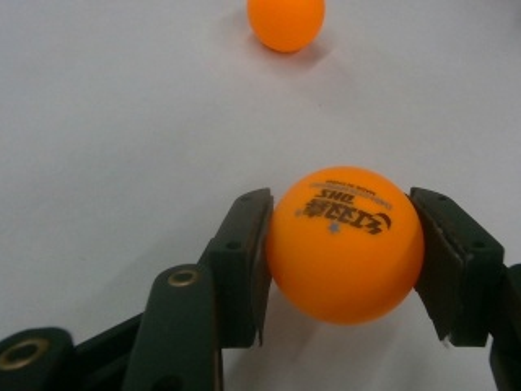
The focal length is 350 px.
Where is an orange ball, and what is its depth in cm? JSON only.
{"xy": [285, 20], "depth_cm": 16.7}
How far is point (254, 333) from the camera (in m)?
0.07
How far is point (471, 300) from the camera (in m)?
0.07
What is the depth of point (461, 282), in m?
0.07
